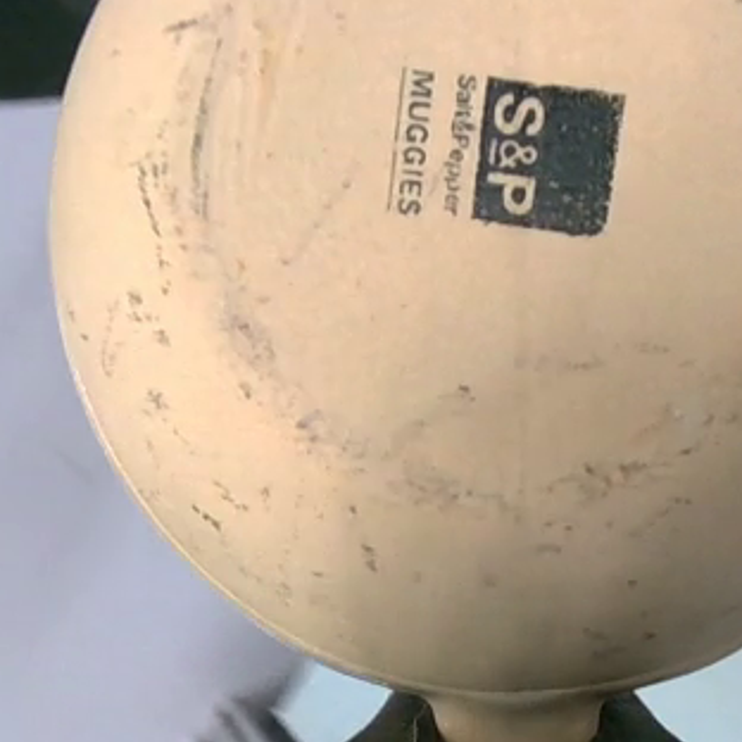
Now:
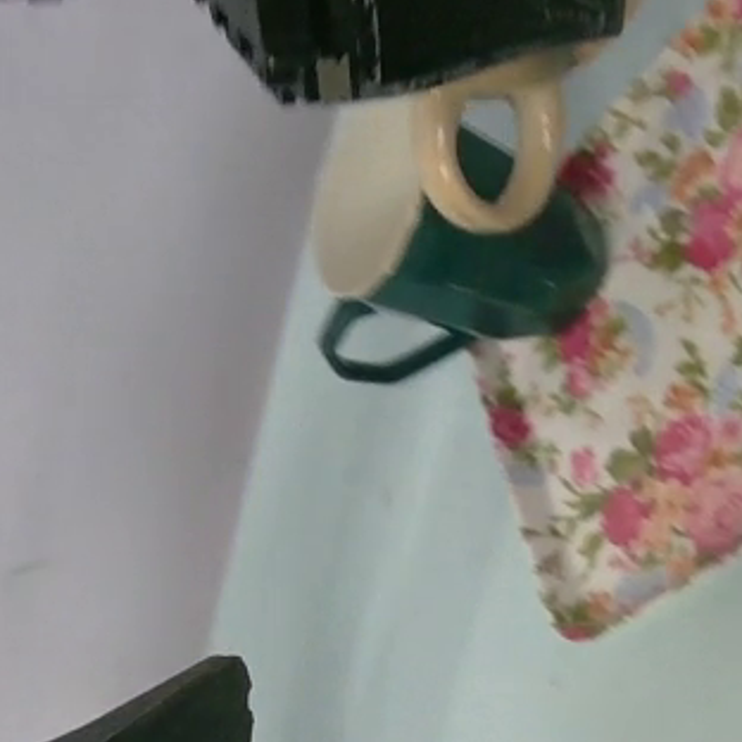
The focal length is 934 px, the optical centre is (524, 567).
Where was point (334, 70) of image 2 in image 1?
moved
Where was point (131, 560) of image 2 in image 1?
hidden
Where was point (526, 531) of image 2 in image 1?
hidden
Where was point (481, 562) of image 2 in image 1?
hidden
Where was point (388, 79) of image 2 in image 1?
moved
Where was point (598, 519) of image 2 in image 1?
out of view
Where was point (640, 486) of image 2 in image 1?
out of view
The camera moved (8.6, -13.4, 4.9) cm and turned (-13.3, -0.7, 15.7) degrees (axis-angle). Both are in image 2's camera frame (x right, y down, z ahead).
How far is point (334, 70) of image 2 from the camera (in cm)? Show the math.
In image 1: it moved, so can't triangulate
Estimated depth ≈ 19.1 cm
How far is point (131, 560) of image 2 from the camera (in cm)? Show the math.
In image 1: hidden, so can't triangulate
Estimated depth ≈ 70.0 cm
